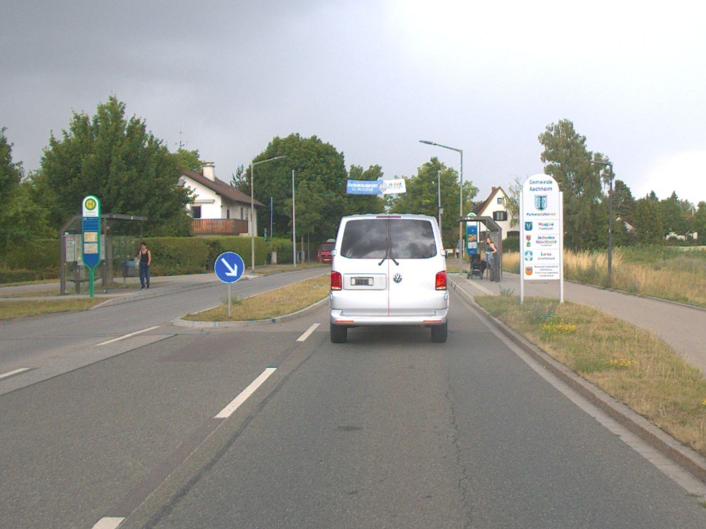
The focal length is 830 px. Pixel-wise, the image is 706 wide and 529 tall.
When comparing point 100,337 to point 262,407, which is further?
point 100,337

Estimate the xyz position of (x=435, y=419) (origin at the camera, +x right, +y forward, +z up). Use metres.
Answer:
(0.73, 7.30, -1.31)

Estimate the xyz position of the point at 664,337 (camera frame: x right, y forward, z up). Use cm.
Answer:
(474, 1231, -107)

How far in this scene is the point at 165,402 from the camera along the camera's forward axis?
8217mm

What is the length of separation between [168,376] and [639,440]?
572cm

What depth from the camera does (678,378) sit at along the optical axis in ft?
28.1

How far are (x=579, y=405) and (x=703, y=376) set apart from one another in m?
1.79

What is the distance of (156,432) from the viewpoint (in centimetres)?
705

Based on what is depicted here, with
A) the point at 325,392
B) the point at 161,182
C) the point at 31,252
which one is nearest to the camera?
the point at 325,392

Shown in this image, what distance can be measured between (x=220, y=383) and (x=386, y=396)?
2.03 m

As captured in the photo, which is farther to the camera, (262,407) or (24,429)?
(262,407)

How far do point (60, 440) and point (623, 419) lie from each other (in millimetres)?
4707

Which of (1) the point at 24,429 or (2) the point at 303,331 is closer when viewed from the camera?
(1) the point at 24,429

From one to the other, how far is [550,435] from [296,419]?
224 cm

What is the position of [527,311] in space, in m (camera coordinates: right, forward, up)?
(3.38, 15.82, -0.86)

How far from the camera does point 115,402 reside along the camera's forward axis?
27.1ft

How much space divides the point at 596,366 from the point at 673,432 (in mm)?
2964

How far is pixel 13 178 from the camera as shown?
23880 mm

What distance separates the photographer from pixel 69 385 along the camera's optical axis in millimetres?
9365

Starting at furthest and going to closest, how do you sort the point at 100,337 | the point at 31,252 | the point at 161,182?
the point at 31,252
the point at 161,182
the point at 100,337

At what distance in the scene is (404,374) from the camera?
999cm

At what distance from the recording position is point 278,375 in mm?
9926

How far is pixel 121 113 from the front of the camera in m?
33.7
